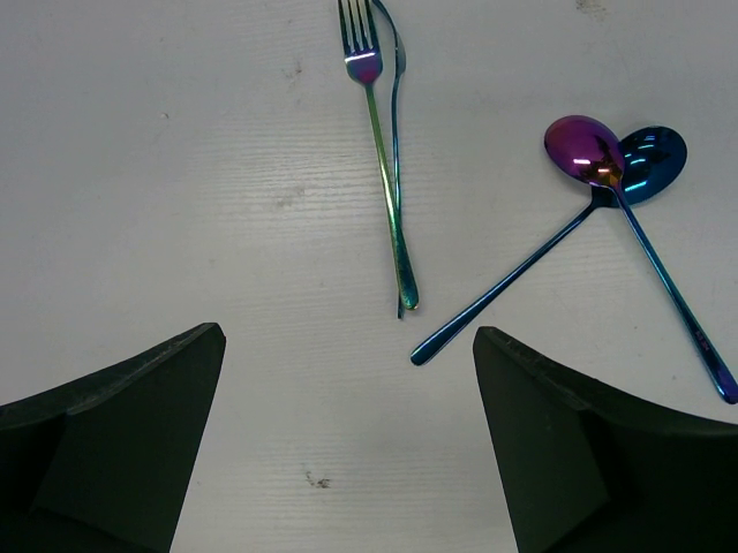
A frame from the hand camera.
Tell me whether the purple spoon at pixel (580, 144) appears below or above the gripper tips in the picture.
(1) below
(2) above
2
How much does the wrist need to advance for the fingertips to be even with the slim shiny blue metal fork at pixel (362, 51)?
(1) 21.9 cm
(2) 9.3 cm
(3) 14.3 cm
1
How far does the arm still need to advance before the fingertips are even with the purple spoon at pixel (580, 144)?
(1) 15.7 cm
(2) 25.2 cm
1
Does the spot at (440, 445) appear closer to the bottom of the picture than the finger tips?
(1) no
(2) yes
2
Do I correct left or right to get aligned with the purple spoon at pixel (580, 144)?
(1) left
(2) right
2
